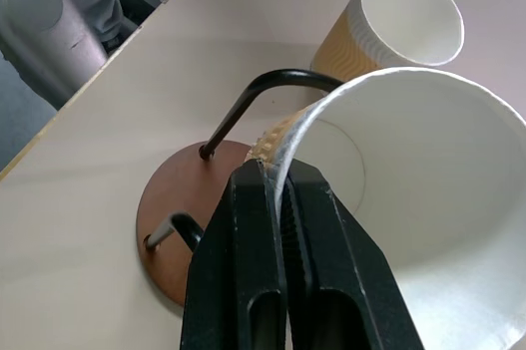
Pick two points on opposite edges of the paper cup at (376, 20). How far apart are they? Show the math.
Physical span ≈ 7.8 cm
Edge pixels: (333, 27), (457, 8)
Span in the image = √((457 − 333)² + (27 − 8)²) = 125 px
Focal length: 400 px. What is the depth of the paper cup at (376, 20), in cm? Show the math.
Depth = focal length × physical span ÷ span in the image = 400 × 7.8 ÷ 125 = 25.0 cm
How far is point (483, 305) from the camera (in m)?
0.103
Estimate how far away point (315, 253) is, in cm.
6.3
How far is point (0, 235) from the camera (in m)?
0.212
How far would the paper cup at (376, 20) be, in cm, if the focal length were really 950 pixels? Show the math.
Depth = focal length × physical span ÷ span in the image = 950 × 7.8 ÷ 125 = 59.3 cm
